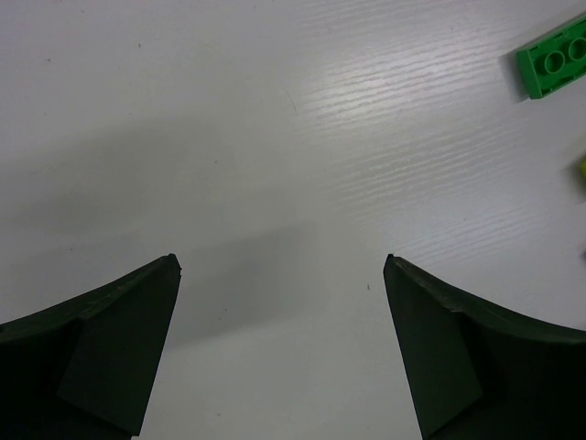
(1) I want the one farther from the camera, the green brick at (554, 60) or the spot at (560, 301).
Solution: The spot at (560, 301), I'd say.
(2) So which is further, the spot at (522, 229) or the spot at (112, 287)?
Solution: The spot at (522, 229), I'd say.
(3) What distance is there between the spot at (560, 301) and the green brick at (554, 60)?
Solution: It comes to 6.8 in.
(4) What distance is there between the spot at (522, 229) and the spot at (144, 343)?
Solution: I get 9.9 in.
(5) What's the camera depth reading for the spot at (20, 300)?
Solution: About 9.0 in from the camera.
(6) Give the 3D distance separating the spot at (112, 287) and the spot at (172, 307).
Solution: They're about 1.5 in apart.
